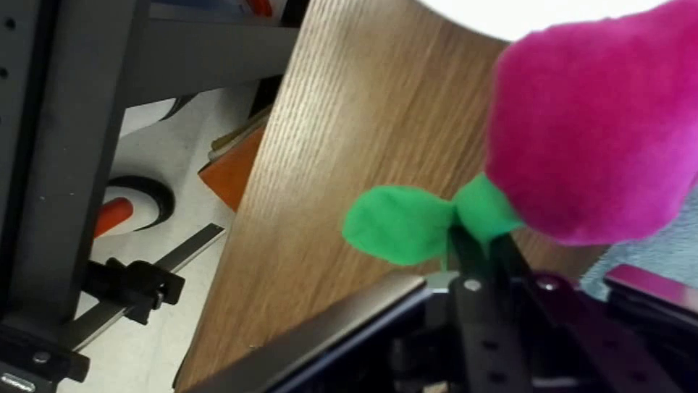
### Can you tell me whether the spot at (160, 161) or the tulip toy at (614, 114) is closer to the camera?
the tulip toy at (614, 114)

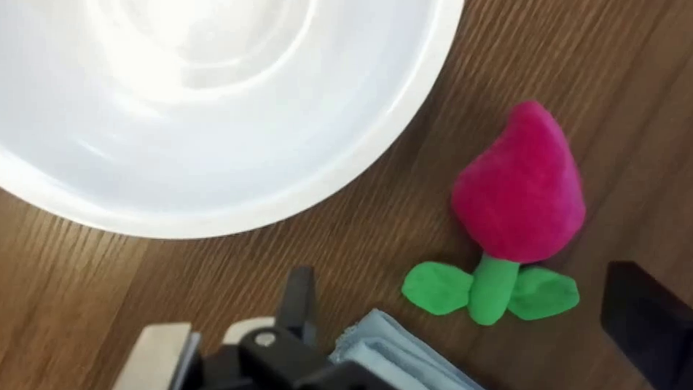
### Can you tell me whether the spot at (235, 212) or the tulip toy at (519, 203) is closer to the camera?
the spot at (235, 212)

